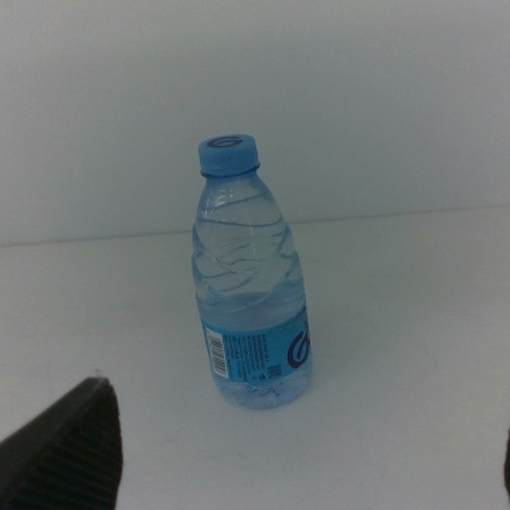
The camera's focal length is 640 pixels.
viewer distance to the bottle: 35.3 cm
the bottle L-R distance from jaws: 2.5 cm left
